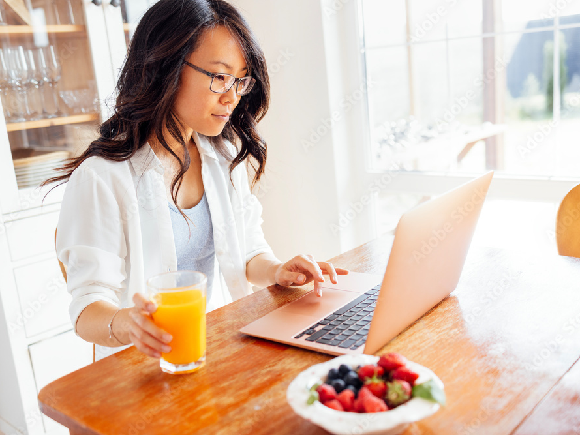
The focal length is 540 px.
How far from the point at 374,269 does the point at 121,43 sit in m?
1.53

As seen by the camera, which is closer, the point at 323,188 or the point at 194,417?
the point at 194,417

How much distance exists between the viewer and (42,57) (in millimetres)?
2102

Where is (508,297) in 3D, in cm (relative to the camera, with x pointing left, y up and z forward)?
(-41, -15, 101)

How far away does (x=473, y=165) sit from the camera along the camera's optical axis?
213 centimetres

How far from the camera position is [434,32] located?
82.4 inches

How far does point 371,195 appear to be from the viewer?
97.3 inches

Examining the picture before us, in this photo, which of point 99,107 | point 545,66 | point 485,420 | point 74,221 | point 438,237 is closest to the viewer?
point 485,420

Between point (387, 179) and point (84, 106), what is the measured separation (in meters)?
1.30

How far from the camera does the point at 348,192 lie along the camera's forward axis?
247cm

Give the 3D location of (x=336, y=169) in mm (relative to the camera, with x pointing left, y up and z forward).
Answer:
(-207, 212, 2391)

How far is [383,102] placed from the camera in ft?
7.65

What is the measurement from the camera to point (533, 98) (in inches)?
75.1

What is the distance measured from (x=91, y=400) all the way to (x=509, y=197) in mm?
1690

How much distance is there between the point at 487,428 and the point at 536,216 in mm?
1556

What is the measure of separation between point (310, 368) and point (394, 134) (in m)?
1.78

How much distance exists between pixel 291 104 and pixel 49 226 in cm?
114

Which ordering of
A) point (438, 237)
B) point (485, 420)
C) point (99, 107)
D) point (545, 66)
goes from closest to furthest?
point (485, 420)
point (438, 237)
point (545, 66)
point (99, 107)

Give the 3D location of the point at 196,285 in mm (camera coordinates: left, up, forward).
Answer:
(140, -103, 818)

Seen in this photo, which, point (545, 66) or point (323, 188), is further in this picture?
point (323, 188)

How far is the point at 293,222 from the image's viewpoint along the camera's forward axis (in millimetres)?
2629

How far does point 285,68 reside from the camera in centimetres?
244

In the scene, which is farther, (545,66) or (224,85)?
(545,66)
